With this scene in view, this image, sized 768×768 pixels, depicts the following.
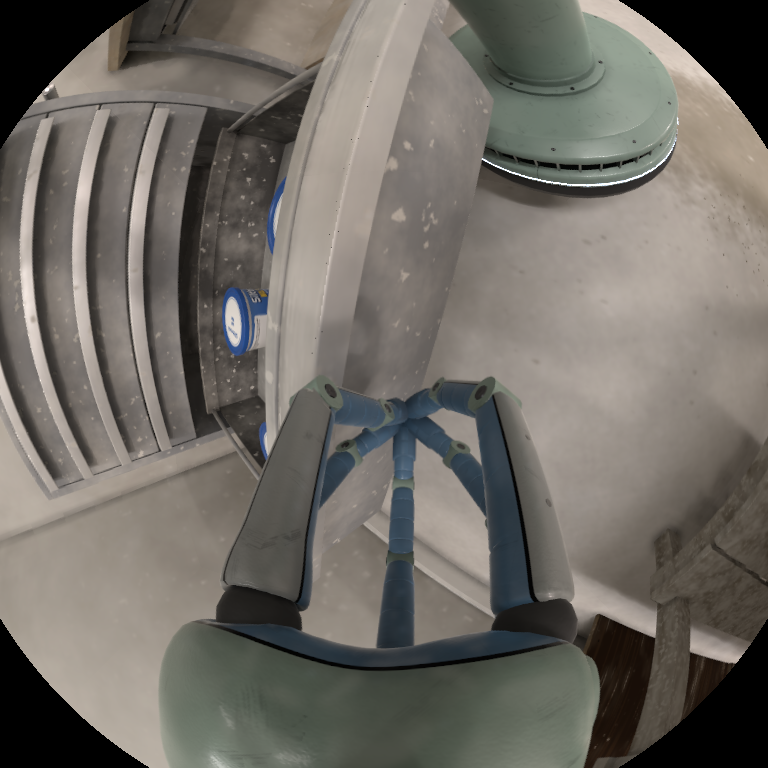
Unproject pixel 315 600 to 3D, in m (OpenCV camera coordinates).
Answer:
(-0.218, 0.688, 0.651)

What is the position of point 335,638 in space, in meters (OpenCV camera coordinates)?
(-0.145, 0.760, 0.547)

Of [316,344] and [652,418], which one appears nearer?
[316,344]

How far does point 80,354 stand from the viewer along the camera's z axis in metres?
0.229

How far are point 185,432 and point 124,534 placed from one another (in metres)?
0.725

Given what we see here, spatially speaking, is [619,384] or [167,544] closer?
[619,384]

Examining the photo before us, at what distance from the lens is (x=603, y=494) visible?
477 mm

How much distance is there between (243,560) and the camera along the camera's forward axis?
0.109ft

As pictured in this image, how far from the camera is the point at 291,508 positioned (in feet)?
0.152

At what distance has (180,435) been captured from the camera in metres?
0.445

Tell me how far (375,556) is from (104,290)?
3.475 feet

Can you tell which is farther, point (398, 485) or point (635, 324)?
point (635, 324)

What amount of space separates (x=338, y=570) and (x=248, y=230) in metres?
1.010

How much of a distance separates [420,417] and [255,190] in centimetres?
53.9

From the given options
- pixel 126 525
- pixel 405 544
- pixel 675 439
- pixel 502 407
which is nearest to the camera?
pixel 502 407

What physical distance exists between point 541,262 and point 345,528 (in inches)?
25.00

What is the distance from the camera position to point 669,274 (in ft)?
0.958

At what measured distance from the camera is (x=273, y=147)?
1.188 ft

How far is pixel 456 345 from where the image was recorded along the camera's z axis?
66.7 cm

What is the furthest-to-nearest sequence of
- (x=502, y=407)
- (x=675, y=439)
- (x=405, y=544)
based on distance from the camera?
(x=675, y=439) > (x=405, y=544) > (x=502, y=407)

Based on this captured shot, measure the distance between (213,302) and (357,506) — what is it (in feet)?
1.521

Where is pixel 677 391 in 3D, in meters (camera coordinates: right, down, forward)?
(0.619, 0.016, 0.329)

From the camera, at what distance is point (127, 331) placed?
29.1cm
